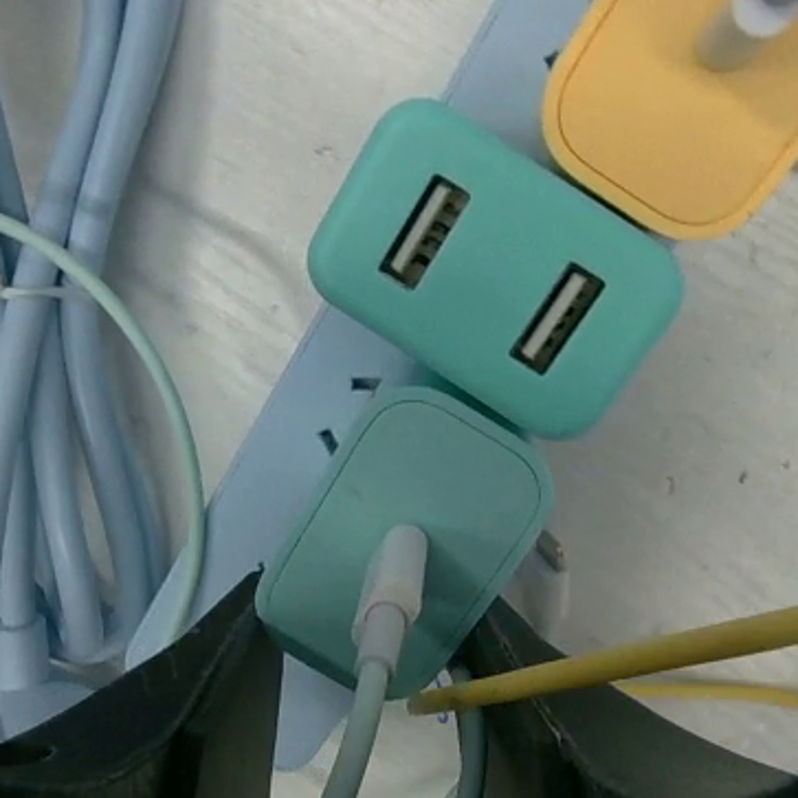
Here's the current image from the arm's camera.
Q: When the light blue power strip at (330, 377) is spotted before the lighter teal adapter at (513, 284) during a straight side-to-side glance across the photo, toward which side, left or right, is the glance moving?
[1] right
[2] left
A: 1
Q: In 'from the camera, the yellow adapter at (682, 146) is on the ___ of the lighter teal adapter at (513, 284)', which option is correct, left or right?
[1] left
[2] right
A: 2
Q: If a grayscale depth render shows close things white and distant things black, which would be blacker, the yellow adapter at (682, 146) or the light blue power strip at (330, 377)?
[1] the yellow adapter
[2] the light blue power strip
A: 2
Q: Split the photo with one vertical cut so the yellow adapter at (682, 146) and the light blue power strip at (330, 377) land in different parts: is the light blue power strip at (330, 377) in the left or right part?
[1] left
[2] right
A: 1
